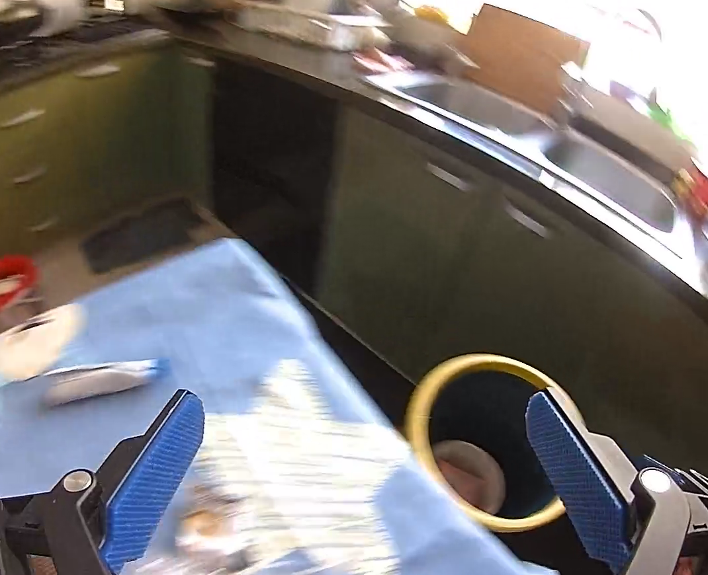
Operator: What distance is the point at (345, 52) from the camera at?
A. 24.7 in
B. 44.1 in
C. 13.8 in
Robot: B.
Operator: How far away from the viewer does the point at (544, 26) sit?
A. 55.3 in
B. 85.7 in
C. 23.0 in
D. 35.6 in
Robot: D.
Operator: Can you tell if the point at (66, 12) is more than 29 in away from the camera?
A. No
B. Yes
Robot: B.
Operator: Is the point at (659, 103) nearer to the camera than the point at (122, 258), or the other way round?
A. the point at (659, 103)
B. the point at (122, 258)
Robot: A.
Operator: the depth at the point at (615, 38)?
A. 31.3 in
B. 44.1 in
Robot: A.
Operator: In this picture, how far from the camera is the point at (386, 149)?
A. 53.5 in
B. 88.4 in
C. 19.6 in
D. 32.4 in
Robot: D.
